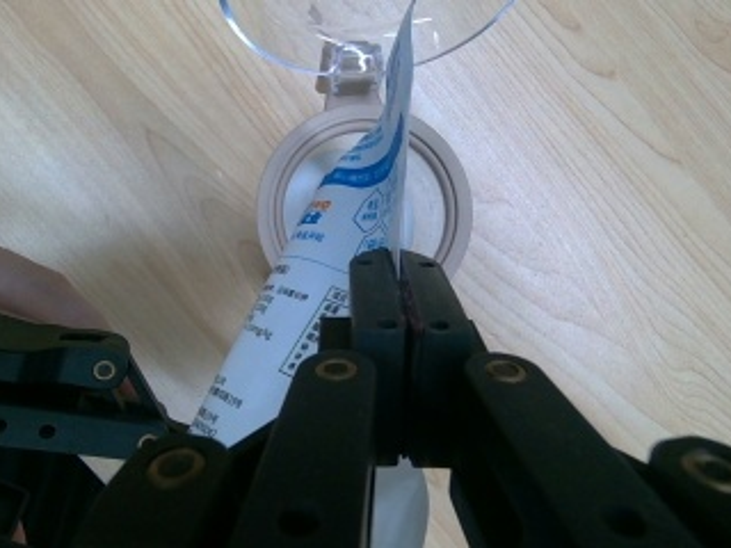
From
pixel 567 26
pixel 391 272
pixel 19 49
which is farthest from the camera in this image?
pixel 567 26

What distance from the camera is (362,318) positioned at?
0.084m

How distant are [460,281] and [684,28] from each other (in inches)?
7.79

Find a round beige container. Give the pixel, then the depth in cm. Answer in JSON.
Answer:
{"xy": [446, 186], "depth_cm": 18.4}

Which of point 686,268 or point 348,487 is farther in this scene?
point 686,268

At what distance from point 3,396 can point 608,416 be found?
0.980 ft

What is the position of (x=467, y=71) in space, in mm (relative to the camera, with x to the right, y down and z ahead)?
(56, -112, 276)

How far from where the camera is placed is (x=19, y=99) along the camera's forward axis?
0.247 metres

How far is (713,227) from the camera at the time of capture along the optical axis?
0.982 feet

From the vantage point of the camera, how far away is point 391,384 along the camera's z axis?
0.082 metres

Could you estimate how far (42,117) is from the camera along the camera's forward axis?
24.8 centimetres

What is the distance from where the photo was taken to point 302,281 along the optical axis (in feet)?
0.444

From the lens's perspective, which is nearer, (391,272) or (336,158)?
(391,272)

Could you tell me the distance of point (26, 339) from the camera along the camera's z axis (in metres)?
0.093

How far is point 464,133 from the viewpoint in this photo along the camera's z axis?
27.7cm

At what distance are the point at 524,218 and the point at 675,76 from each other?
0.123m

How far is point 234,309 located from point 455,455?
0.664 ft

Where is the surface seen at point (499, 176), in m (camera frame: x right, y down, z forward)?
(0.075, -0.054, 0.281)
